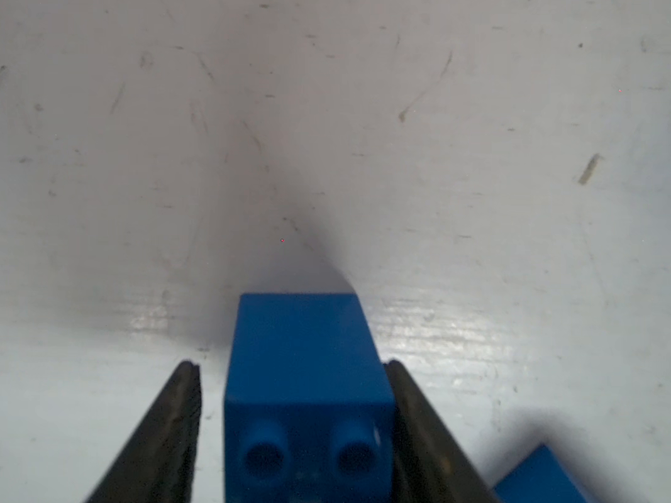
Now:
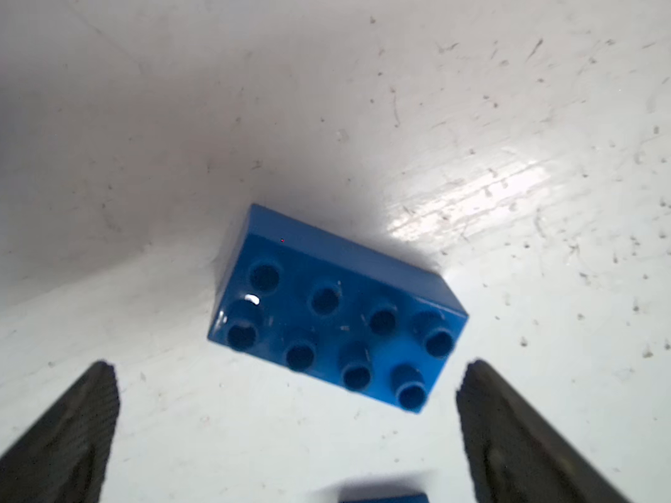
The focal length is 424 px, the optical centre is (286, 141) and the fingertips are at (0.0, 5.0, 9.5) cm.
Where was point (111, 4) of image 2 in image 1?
[615, 240]
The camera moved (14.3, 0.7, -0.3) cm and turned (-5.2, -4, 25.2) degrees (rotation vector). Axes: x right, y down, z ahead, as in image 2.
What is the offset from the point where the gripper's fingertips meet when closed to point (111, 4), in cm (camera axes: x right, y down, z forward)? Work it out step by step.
Match in image 1: (615, 240)
Lens distortion: small
Corrected for the turn = (615, 240) rotated by (5.2, 4, -25.2) degrees = (667, 42)
Parallax in x = 667 - 111 = 556 px
Pixels from centre = 667 - 286 = 381 px
Depth = (focal length × move right - pixels from centre × move ahead) / parallax = (424 × 14.3 - 381 × (-0.3)) / 556 = (6063.2 - (-114.3)) / 556 = 6177.5 / 556 = 11.1 cm
Right of the camera ≈ -4.6 cm
Down from the camera ≈ -3.4 cm
Offset = (right, down, depth) - fingertips = (-4.6, -3.4, 11.1) - (0.0, 5.0, 9.5) = (-4.6, -8.4, 1.6) cm
Between the fingers? no
